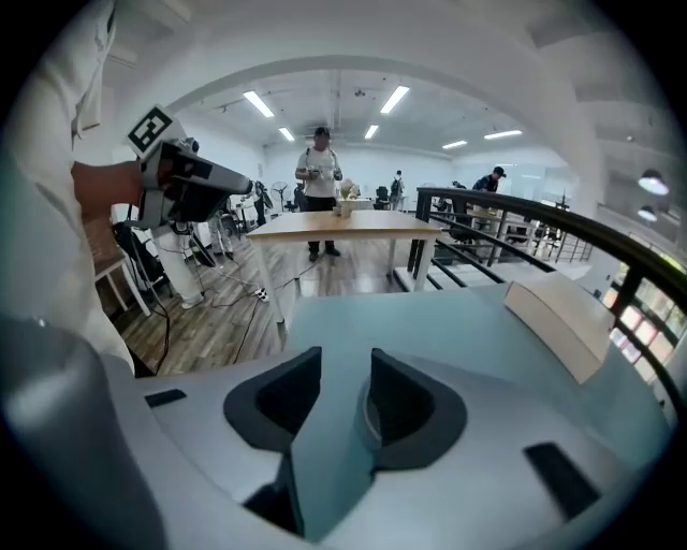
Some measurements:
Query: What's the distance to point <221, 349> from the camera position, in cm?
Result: 98.3 cm.
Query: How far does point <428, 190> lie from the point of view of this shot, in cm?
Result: 117.6 cm.
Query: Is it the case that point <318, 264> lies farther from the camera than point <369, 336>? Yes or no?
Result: Yes.
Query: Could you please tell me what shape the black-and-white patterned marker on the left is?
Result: It is square.
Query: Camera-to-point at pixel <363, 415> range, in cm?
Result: 14.0 cm.
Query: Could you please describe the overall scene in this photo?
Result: This is a fisheye view of a bright indoor workspace with white walls, a wood-look floor and ceiling lights. A gripper's dark jaws are in the foreground over a pale blue-green surface, and a table with a light wooden top stands beyond it. Several people are in the room, and a dark railing runs along the right side.
